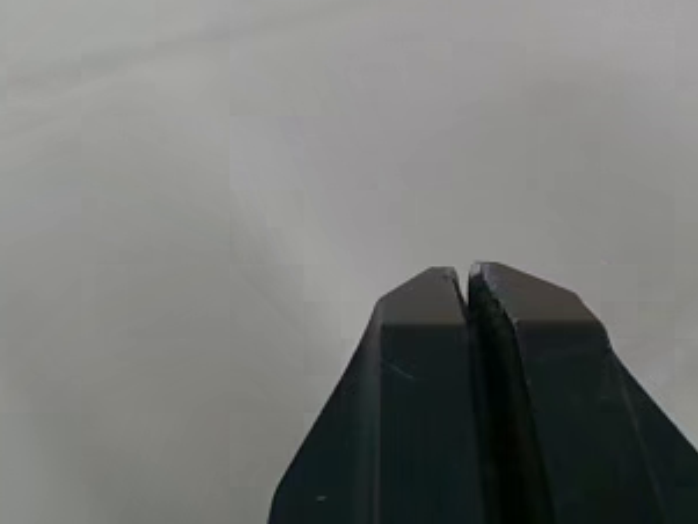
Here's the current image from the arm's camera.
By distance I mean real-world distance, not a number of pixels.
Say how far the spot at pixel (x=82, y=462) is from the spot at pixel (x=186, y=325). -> 1.5 inches.
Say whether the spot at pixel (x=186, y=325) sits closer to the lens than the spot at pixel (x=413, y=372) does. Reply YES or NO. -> NO.
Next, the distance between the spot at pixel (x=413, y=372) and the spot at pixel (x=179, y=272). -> 5.7 inches.
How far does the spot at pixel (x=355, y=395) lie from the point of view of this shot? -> 2.9 inches.
